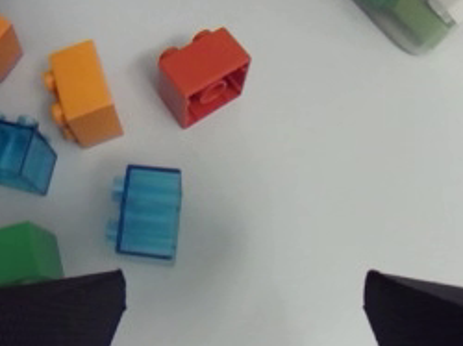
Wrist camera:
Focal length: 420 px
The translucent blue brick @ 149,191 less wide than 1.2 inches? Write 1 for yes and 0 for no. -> 1
